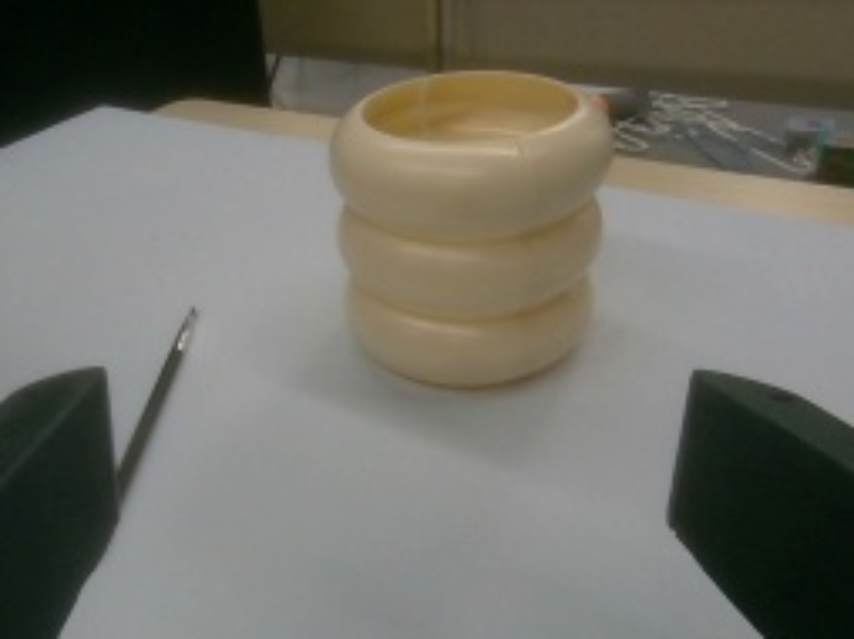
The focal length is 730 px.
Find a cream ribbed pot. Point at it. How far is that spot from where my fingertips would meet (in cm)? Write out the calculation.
Where the fingertips would meet: at (382, 398), depth ≈ 11.2 cm
Cream ribbed pot: at (472, 220), depth ≈ 24.3 cm
Forward = object depth - fingertip depth = 24.3 - 11.2 = 13.1 cm
Right of the fingertips ≈ 4.0 cm
Down from the fingertips ≈ -5.2 cm
Straight-line distance = √(forward² + right² + down²) = √(13.1² + 4.0² + (-5.2)²) = 14.7 cm
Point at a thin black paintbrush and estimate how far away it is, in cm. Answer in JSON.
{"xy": [159, 398], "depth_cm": 30.8}
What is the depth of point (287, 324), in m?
0.35
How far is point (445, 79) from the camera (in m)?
0.30
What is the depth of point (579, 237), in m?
0.26
